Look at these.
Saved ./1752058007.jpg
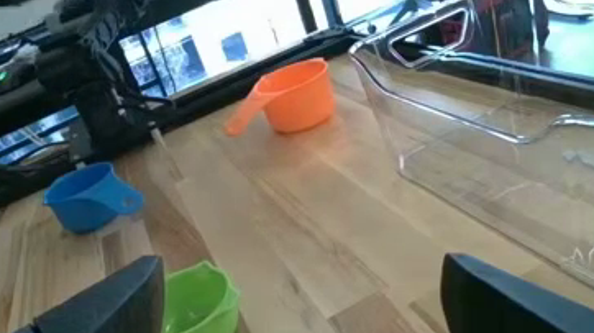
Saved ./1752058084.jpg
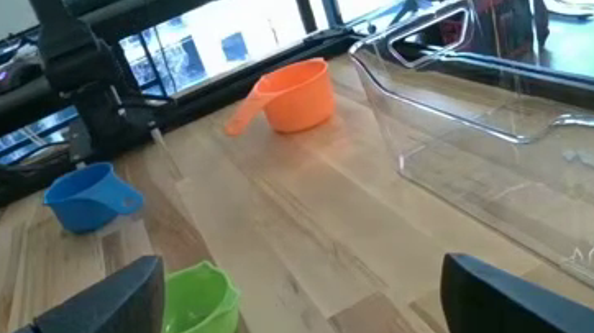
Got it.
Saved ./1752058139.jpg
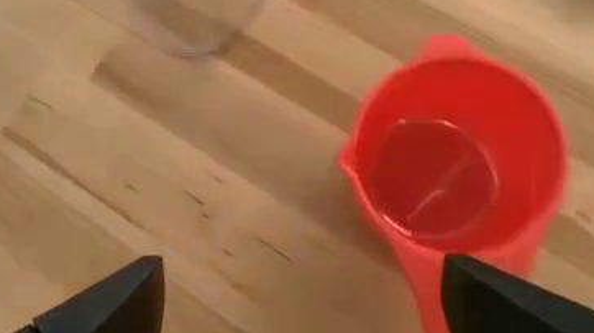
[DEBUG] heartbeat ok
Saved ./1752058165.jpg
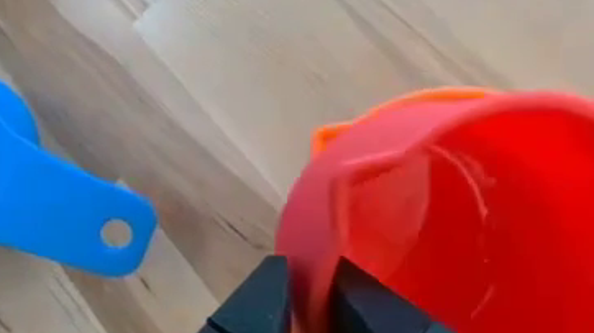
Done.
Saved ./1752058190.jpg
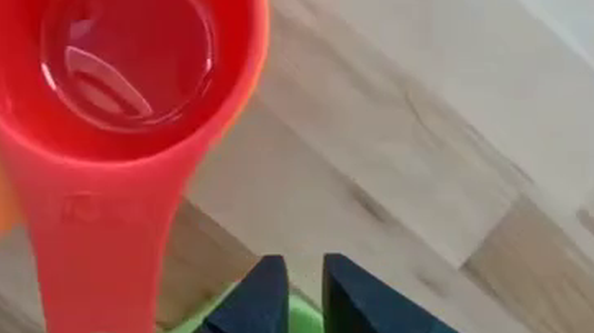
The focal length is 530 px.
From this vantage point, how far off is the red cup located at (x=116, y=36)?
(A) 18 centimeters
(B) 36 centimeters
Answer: (A)
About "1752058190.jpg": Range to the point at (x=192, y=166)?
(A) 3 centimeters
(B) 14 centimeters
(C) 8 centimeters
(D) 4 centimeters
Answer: (B)
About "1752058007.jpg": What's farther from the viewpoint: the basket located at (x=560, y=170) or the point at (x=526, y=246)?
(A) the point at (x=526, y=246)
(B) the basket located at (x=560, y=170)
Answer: (B)
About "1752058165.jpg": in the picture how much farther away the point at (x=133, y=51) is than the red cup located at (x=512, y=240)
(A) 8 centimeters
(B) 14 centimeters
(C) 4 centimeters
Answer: (A)
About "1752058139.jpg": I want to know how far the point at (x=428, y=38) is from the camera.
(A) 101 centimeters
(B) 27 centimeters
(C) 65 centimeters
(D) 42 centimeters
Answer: (B)
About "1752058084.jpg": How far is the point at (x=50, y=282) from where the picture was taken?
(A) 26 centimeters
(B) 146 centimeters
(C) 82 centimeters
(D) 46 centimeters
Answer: (D)
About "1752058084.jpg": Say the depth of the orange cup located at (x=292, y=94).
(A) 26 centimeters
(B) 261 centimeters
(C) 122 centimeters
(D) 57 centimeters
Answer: (D)
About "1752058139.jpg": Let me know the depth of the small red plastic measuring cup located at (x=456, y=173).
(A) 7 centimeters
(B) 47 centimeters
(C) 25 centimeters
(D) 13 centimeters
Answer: (C)
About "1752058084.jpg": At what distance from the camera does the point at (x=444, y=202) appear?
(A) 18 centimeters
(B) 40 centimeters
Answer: (B)
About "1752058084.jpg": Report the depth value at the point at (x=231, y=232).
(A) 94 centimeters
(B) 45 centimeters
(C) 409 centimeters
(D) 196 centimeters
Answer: (B)
